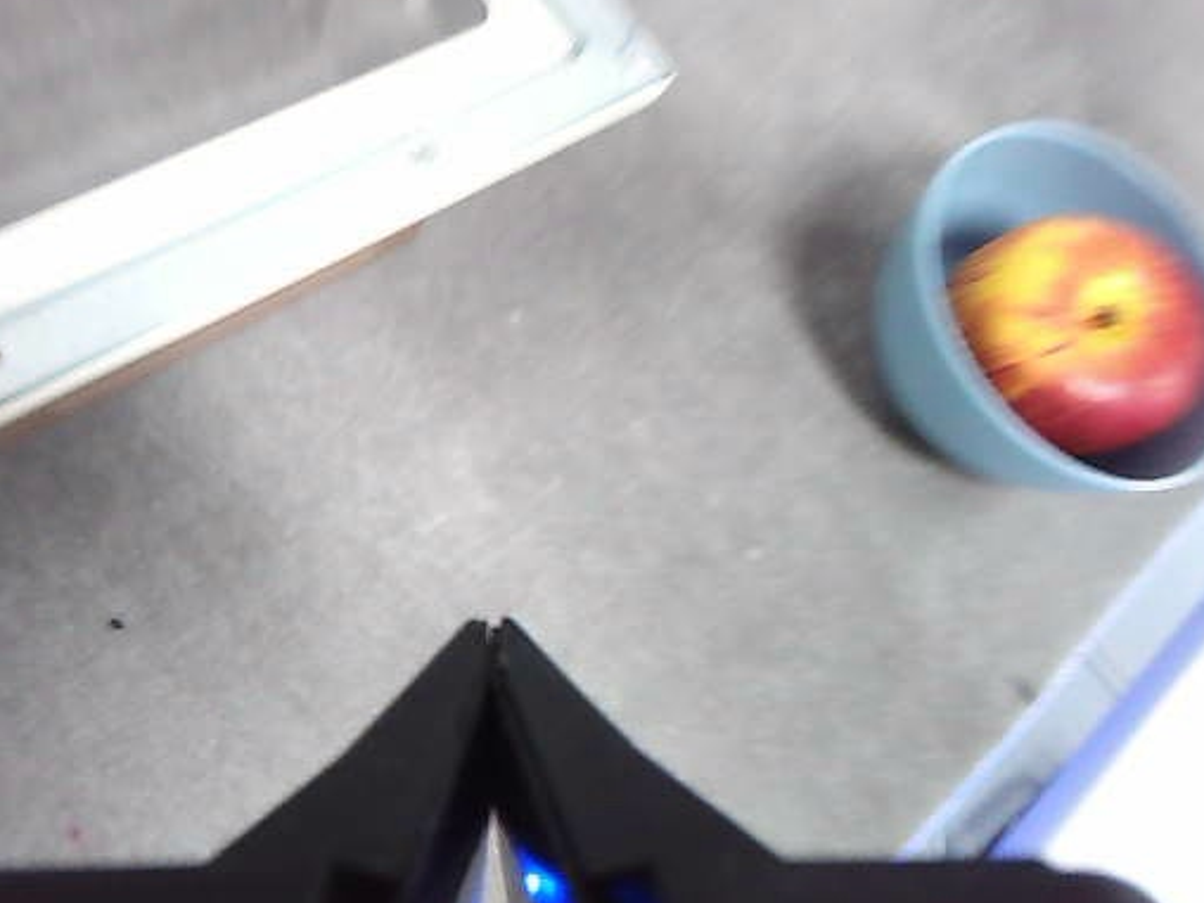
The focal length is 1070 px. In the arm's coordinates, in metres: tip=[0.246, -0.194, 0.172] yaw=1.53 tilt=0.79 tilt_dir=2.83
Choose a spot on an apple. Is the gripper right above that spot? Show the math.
Apple: at (1084, 318)
Going straight down, the gripper lands at: (323, 804)
Offset right in the image ≈ 0.211 m
Offset up in the image ≈ 0.137 m
Image right, in the arm's axes = (cos(yaw), sin(yaw)) = (cos(1.53), sin(1.53)) = (0.041, 0.999)
Image up, in the arm's axes = (-sin(yaw), cos(yaw)) = (-0.999, 0.041)
Move = offset right * image right + offset up * image up = 0.211 * (0.041, 0.999) + 0.137 * (-0.999, 0.041) = (-0.128, 0.216) m
New position = tip + move = (0.246, -0.194) + (-0.128, 0.216) = (0.118, 0.022) m
Distance to move = sqrt((-0.128)^2 + 0.216^2) = 0.251 m
Lined up (within 0.02 m)? 0.251 >= 0.02, so no
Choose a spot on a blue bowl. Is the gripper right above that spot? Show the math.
Blue bowl: at (1022, 174)
Going straight down, the gripper lands at: (323, 804)
Offset right in the image ≈ 0.215 m
Offset up in the image ≈ 0.201 m
Image right, in the arm's axes = (cos(yaw), sin(yaw)) = (cos(1.53), sin(1.53)) = (0.041, 0.999)
Image up, in the arm's axes = (-sin(yaw), cos(yaw)) = (-0.999, 0.041)
Move = offset right * image right + offset up * image up = 0.215 * (0.041, 0.999) + 0.201 * (-0.999, 0.041) = (-0.192, 0.223) m
New position = tip + move = (0.246, -0.194) + (-0.192, 0.223) = (0.054, 0.029) m
Distance to move = sqrt((-0.192)^2 + 0.223^2) = 0.294 m
Lined up (within 0.02 m)? 0.294 >= 0.02, so no
